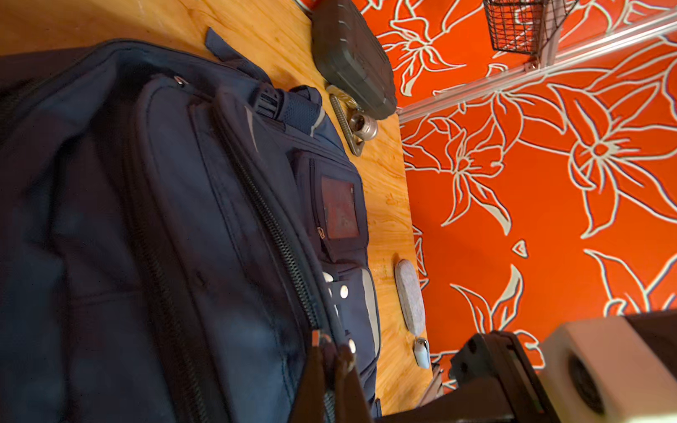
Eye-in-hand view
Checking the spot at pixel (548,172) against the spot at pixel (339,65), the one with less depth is the spot at pixel (339,65).
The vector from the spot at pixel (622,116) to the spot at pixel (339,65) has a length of 69.7cm.
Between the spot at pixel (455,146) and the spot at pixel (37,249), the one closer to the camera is the spot at pixel (37,249).
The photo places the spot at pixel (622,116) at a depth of 68.2cm.
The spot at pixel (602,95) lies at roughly 70.3cm from the camera.
